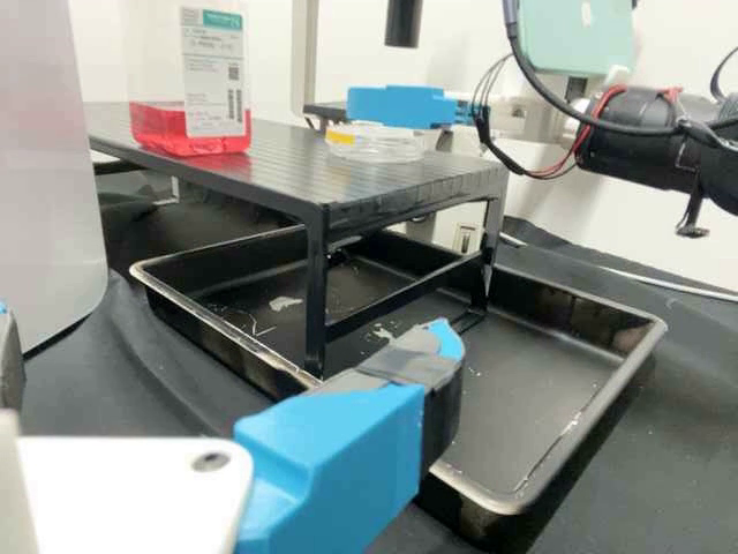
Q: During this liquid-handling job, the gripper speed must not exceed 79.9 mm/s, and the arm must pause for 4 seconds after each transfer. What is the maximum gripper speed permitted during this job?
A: The maximum permitted gripper speed is 79.9 mm/s.
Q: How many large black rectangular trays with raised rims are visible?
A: One
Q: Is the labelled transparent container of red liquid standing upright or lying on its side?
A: Standing upright
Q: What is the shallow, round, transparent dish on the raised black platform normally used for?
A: It is normally used for culturing cells or microorganisms in a laboratory.
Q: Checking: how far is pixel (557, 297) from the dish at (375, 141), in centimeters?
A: 23.6 cm
